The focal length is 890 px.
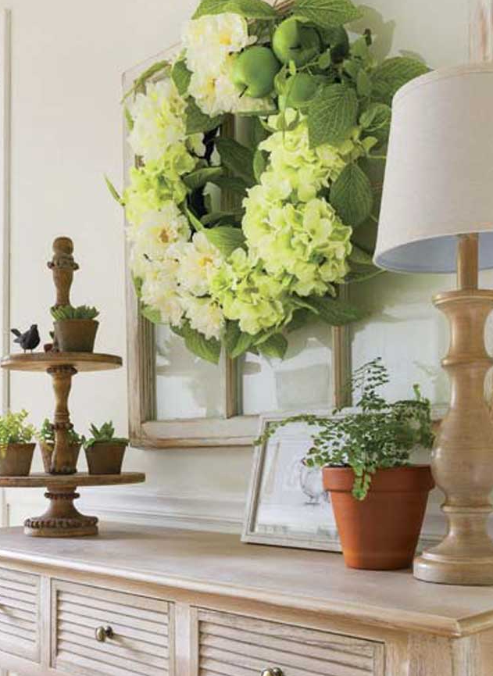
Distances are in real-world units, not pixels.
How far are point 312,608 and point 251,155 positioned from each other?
1014mm

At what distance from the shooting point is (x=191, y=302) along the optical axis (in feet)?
5.87

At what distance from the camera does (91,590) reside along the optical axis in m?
1.53

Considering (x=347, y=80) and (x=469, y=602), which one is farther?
(x=347, y=80)

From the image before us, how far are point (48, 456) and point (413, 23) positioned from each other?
1131mm

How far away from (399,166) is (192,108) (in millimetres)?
764

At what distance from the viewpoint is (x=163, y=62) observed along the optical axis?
205 cm

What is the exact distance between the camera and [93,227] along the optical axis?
2355 millimetres

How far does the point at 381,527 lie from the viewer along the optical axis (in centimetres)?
129

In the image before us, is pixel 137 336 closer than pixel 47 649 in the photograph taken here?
No

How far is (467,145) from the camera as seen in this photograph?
1135 millimetres

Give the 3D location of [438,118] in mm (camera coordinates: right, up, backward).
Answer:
(246, 280, -1160)

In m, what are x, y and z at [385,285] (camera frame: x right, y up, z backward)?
(0.25, 0.09, -1.61)

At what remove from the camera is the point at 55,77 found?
2550 mm

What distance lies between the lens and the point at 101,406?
7.52ft

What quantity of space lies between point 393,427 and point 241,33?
0.83m

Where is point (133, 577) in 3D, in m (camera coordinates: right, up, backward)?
(-0.18, -0.37, -1.37)

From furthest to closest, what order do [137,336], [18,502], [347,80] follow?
[18,502] → [137,336] → [347,80]

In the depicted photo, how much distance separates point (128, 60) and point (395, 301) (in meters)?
1.08

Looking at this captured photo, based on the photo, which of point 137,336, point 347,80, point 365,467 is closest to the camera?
point 365,467

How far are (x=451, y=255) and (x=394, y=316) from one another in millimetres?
223

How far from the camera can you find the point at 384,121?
5.12 ft
